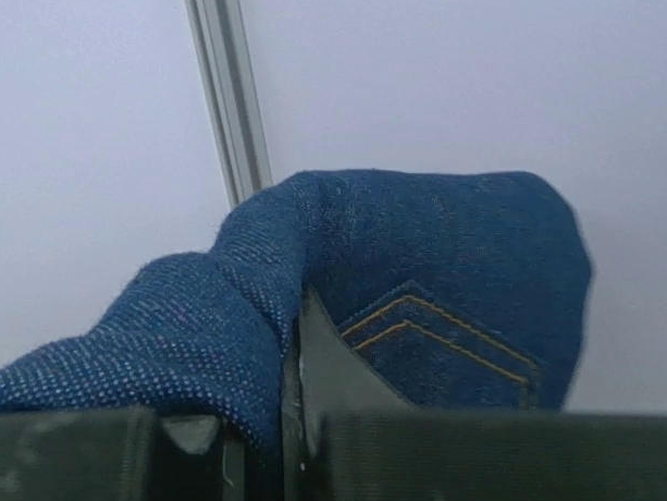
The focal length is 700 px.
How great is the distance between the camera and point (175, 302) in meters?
0.092

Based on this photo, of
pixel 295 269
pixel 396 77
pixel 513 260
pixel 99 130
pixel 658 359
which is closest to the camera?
pixel 295 269

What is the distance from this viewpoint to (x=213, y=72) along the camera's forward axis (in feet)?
1.701

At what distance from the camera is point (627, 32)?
28.3cm

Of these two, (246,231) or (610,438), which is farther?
(246,231)

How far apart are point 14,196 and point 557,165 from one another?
17.12 inches

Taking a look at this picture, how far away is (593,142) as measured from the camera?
31.6cm

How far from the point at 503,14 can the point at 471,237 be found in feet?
0.605

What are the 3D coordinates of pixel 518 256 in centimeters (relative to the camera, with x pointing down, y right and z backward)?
(0.1, 4.9, -19.2)

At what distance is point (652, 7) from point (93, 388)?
26.5cm

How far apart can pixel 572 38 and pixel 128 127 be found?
1.170 ft

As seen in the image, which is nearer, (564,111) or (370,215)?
(370,215)

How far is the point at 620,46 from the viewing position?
28.7cm

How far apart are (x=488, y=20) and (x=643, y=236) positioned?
0.121 meters

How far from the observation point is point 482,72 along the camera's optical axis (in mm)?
350

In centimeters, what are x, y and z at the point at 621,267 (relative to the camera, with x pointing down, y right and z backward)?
(0.7, 13.1, -33.4)

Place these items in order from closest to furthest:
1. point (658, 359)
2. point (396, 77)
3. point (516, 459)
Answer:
point (516, 459) → point (658, 359) → point (396, 77)

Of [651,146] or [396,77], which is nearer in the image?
[651,146]

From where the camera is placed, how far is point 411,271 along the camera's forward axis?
0.167m

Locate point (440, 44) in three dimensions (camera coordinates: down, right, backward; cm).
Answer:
(-10.8, 5.5, -36.6)

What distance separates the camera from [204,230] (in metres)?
0.594

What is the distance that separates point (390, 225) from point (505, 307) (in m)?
0.049

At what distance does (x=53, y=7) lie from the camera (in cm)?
49.2
